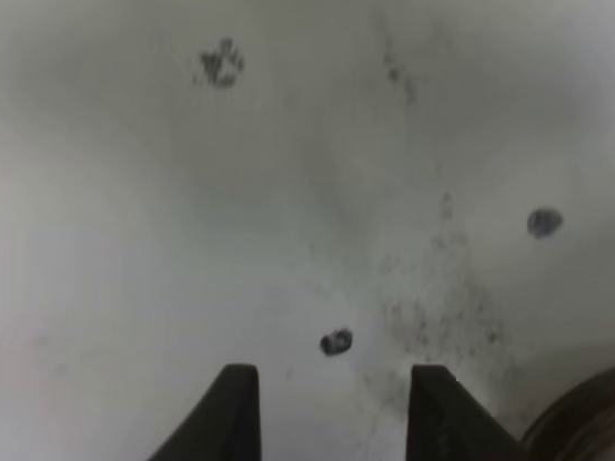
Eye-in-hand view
1. Quick one: depth of the surface at x=88, y=57?
177 mm
2. Need depth of the steel curve at pixel x=608, y=432 from the camera.
171 mm
3. the depth at the surface at x=561, y=456?
173 mm
4. How far is the surface at x=401, y=303 located from the steel curve at pixel x=608, y=432?
60 mm
5. Tell me the distance from the viewpoint to the surface at x=91, y=105.
180 mm
6. Depth estimate for the surface at x=401, y=303, please.
181 mm
7. what depth is the surface at x=33, y=247 at
188 mm
